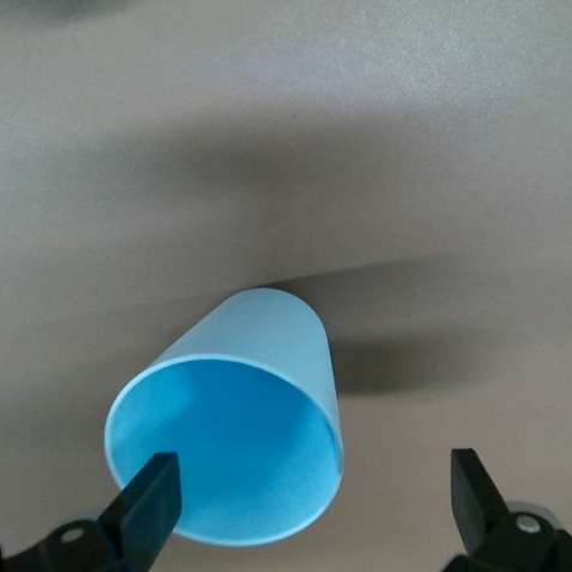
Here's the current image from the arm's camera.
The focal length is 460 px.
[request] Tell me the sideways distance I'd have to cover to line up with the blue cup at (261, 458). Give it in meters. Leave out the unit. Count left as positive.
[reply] +0.025
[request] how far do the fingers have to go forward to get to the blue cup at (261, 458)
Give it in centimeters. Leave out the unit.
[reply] 2.6
